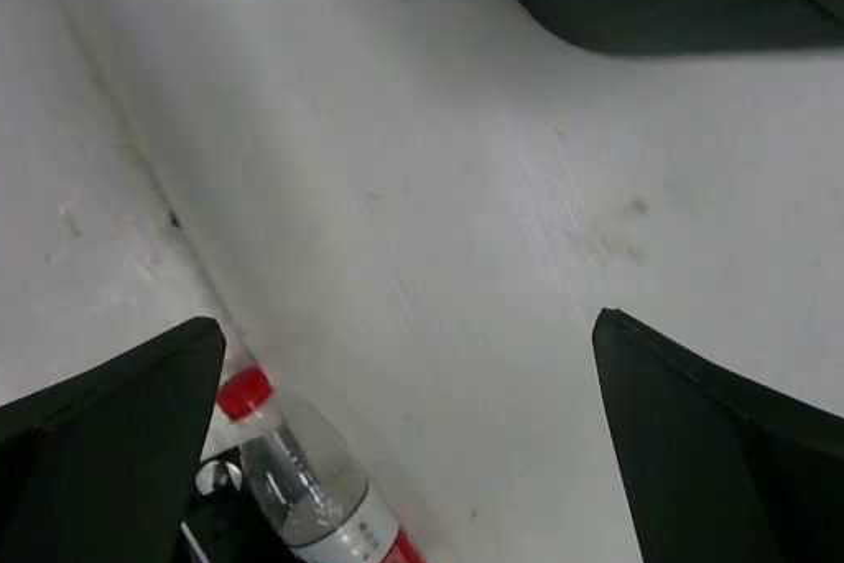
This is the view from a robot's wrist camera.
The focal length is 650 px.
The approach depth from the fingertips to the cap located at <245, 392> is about 97 millimeters.
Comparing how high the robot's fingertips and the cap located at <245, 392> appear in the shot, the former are higher.
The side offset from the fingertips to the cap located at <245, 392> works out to 101 millimeters left.
